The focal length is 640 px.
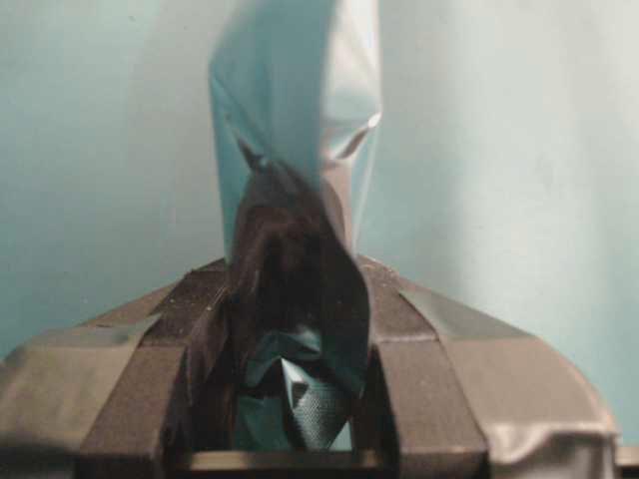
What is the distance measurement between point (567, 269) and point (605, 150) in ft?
0.148

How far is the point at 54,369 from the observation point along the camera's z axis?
79mm

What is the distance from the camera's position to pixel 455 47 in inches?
7.95

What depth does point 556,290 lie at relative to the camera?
16.3 centimetres

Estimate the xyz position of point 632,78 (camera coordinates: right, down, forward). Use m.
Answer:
(0.104, -0.051, 0.203)

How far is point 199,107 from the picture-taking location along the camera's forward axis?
17.9cm

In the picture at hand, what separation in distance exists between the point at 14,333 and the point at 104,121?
62 mm

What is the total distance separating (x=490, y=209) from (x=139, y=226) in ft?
0.306

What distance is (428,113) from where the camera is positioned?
188 millimetres

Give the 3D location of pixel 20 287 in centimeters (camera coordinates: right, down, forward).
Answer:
(-6.7, 1.2, 14.8)

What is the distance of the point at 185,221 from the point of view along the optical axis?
0.161 meters

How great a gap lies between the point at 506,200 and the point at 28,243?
0.410 feet

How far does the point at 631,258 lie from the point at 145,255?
127 millimetres

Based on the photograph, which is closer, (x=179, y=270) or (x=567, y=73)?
(x=179, y=270)

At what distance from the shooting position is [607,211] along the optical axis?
0.580 feet

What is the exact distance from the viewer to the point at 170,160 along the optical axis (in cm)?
16.9

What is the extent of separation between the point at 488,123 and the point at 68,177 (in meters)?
0.119

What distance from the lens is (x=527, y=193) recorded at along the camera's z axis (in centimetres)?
17.7

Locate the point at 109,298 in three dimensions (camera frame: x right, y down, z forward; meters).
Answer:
(-0.047, 0.015, 0.149)

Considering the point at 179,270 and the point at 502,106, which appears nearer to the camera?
the point at 179,270
